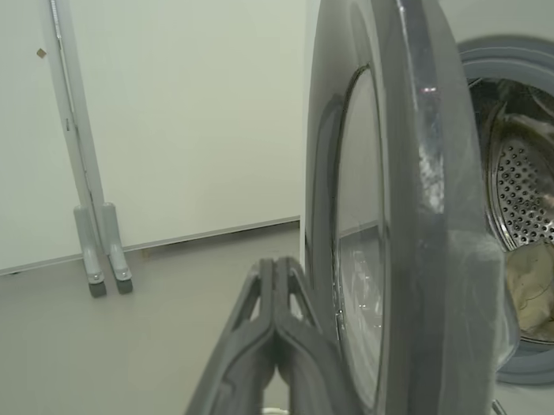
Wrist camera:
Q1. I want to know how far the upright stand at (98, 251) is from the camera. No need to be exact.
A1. 132 cm

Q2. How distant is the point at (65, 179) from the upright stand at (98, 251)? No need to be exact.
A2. 27 cm

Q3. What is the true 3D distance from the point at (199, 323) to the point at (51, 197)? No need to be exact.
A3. 63 cm

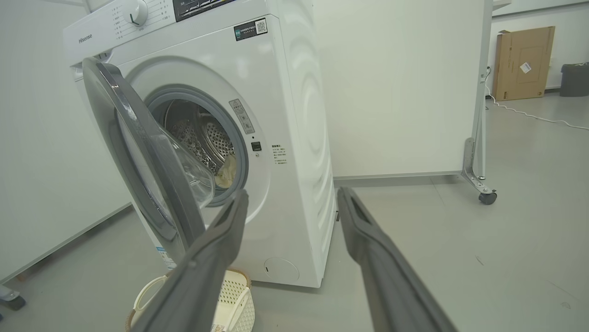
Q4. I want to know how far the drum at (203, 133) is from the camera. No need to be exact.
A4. 85 cm

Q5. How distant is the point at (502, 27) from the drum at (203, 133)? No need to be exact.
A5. 319 cm

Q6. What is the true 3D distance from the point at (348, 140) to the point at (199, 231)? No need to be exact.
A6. 89 cm

